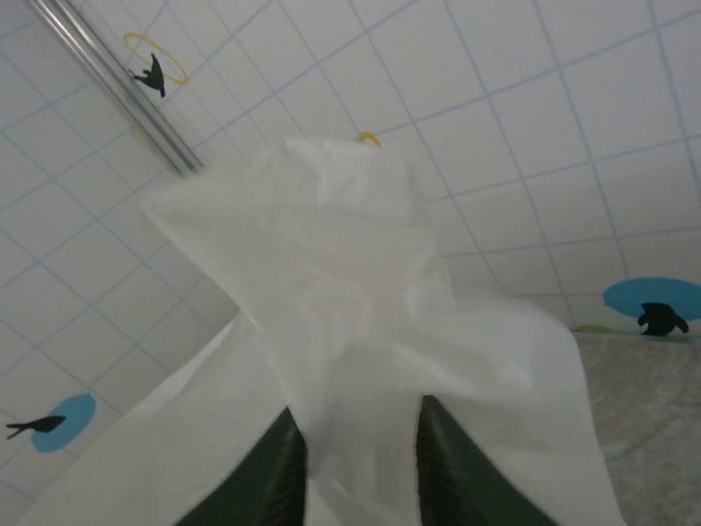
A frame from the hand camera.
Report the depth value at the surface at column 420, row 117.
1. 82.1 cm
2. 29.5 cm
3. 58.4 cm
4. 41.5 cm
4

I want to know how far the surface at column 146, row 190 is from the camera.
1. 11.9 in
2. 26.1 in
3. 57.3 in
2

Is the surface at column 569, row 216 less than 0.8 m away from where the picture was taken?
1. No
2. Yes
2

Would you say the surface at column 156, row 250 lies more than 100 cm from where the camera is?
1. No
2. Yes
1

